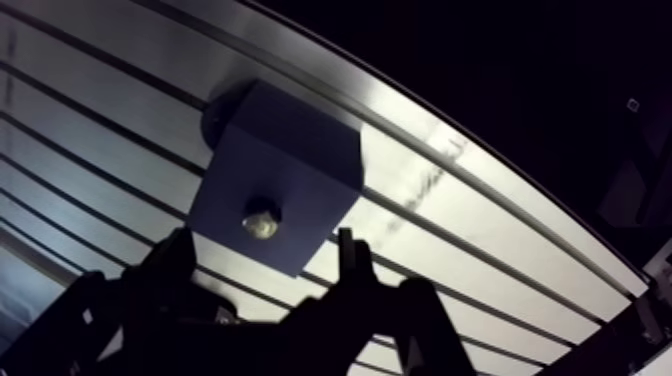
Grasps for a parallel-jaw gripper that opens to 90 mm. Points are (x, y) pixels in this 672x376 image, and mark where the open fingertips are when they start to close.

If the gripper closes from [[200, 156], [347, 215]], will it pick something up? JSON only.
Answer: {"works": true}

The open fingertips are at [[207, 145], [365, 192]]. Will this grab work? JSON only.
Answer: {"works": true}

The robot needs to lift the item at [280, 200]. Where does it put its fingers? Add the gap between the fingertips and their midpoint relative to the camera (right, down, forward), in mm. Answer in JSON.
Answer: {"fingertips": [[196, 166], [342, 222]], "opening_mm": 90, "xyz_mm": [-35, -2, 215]}

